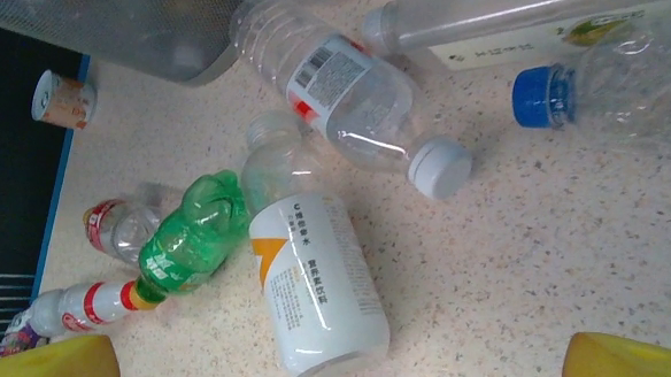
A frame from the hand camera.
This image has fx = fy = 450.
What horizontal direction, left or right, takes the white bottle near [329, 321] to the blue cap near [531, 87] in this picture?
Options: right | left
right
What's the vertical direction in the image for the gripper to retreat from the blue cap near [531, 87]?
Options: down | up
down
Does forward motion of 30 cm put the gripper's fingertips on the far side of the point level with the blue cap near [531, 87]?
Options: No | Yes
Yes
